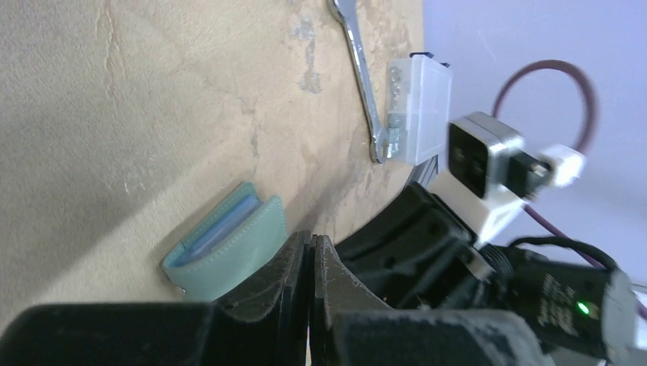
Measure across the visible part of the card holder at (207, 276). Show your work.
Physical size ≈ 7.4 cm
Opposite edges: (180, 286), (280, 200)
Apparent size = sqrt((280 - 180)^2 + (286 - 200)^2) = 132 px
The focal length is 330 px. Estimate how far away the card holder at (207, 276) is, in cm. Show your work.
Depth = focal length * physical size / apparent size = 330 * 7.4 / 132 = 18.5 cm
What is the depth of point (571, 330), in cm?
19.3
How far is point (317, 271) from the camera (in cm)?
9.5
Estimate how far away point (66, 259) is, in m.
0.13
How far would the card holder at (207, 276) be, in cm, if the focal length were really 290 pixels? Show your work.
Depth = focal length * physical size / apparent size = 290 * 7.4 / 132 = 16.3 cm
